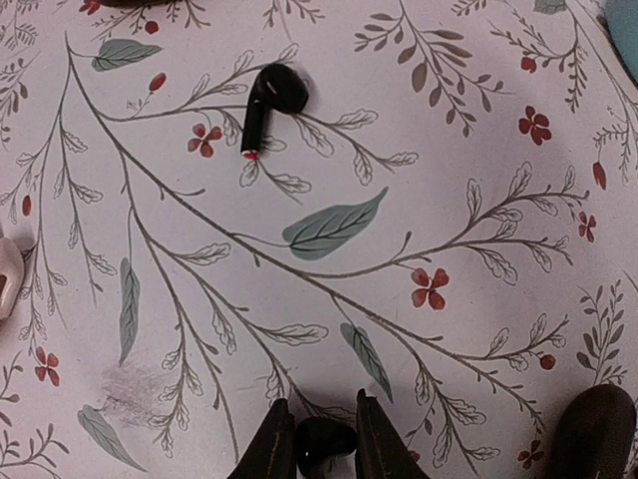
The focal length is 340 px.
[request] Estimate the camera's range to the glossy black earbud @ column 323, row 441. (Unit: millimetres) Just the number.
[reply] 88
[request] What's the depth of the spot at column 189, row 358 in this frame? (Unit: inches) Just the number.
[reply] 3.8
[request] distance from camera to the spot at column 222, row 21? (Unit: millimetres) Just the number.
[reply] 111
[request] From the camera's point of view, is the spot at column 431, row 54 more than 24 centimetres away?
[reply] Nope.
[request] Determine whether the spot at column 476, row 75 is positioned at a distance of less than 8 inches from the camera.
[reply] Yep.
